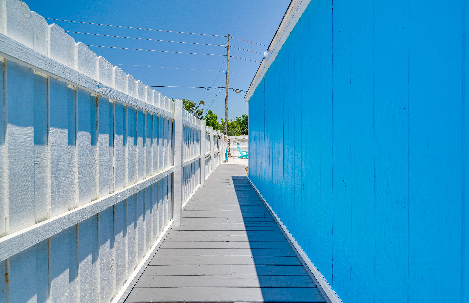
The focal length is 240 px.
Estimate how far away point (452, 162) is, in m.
1.38
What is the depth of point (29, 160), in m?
1.44
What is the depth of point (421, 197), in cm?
145.1
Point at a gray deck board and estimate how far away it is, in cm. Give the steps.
Location: (224, 282)
Edge pixels: (137, 282), (312, 282)
Size in the image = 312 − 137 = 175 px
True size ≈ 143.0 cm
Distance = focal length × true size ÷ size in the image = 240 × 143.0 ÷ 175 = 196.1 cm
